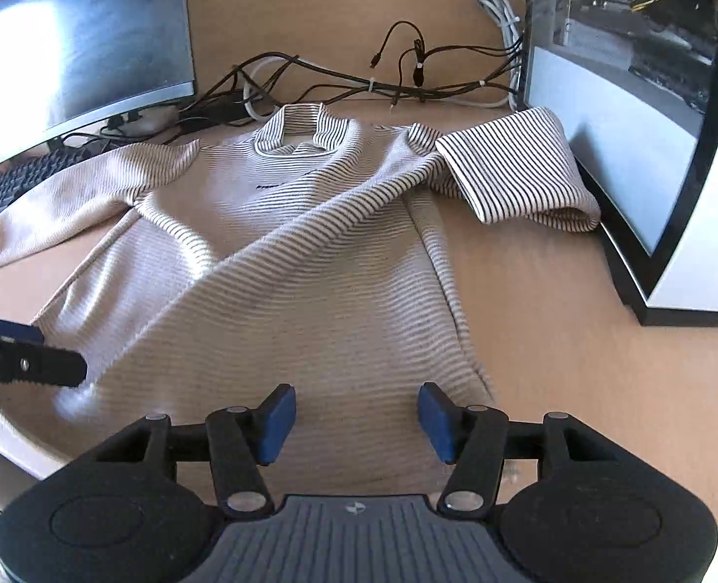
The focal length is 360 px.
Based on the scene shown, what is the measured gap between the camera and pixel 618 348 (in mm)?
178

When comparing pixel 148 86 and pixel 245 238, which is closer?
pixel 245 238

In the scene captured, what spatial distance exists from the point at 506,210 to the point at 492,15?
1.257ft

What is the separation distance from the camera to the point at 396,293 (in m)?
0.205

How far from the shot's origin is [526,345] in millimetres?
185

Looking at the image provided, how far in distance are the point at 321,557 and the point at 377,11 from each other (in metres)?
0.555

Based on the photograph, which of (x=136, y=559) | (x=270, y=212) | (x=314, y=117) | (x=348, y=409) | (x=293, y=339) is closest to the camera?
(x=136, y=559)

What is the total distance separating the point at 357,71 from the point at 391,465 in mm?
503

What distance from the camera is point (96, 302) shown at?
0.694ft

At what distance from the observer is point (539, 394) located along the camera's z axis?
0.164 metres

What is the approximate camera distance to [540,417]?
15.5 centimetres

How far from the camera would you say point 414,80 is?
45.8 cm

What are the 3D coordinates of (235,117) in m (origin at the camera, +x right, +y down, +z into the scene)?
(-0.173, -0.245, 0.455)

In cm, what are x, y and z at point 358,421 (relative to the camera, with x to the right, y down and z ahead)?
(0.0, 5.6, 15.2)

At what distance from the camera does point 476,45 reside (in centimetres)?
41.7

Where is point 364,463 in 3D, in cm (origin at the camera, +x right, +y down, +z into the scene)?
(0.2, 7.0, 13.8)

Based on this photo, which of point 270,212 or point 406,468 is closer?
point 406,468

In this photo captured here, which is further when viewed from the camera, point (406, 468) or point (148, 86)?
point (148, 86)

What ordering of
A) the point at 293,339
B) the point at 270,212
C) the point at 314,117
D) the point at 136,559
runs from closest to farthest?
the point at 136,559, the point at 293,339, the point at 270,212, the point at 314,117

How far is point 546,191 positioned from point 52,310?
1.196ft

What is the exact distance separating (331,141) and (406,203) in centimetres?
13.1

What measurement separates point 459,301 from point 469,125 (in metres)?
0.333

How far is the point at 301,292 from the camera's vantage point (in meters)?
0.202
